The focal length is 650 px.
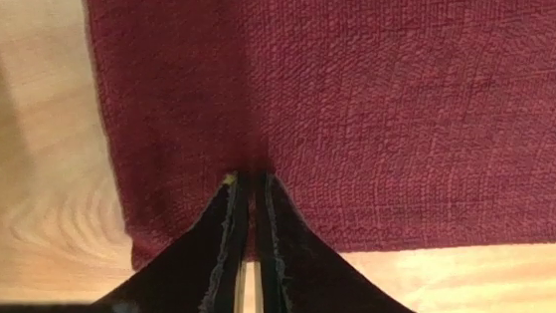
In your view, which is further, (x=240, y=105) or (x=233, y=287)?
(x=240, y=105)

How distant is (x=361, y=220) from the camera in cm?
16.4

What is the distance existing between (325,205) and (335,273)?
2.75 inches

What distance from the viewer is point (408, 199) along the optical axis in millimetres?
161

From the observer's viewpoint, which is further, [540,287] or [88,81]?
[540,287]

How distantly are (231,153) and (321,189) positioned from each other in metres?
0.025

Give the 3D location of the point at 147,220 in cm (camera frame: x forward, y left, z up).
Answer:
(15.8, 3.2, -1.5)

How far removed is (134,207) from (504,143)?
0.292 feet

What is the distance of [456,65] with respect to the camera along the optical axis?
5.52 inches

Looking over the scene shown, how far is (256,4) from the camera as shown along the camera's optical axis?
0.422ft

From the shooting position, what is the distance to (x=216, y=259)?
0.094m

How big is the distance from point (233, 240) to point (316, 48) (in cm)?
5.0

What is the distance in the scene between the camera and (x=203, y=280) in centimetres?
8.6

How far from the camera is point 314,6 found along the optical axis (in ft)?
0.428

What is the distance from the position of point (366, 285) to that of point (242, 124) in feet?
0.214

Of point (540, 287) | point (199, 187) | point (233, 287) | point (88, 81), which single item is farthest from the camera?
point (540, 287)

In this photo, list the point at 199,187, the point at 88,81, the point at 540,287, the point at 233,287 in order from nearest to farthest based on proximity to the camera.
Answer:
the point at 233,287
the point at 88,81
the point at 199,187
the point at 540,287

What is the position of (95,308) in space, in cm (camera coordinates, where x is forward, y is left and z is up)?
(3.4, 0.9, -0.8)

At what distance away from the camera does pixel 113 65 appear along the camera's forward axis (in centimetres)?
13.0

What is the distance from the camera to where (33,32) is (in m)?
0.125

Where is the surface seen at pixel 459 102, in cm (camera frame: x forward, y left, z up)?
(14.6, -4.0, 1.2)

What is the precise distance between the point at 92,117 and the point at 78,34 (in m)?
0.020

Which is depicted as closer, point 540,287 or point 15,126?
point 15,126
